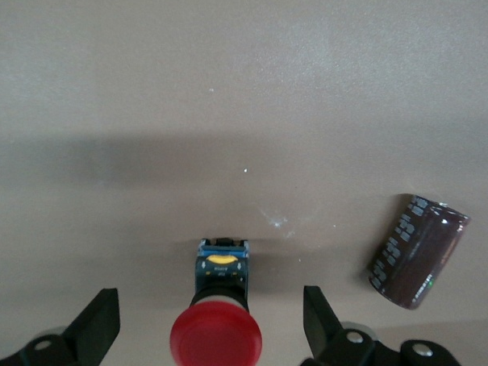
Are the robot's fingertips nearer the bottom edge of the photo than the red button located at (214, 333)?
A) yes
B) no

B) no

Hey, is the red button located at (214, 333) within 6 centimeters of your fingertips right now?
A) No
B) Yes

B) Yes

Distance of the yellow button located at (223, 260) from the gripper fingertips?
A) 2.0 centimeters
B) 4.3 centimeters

A) 2.0 centimeters

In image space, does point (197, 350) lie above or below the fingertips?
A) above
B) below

B) below

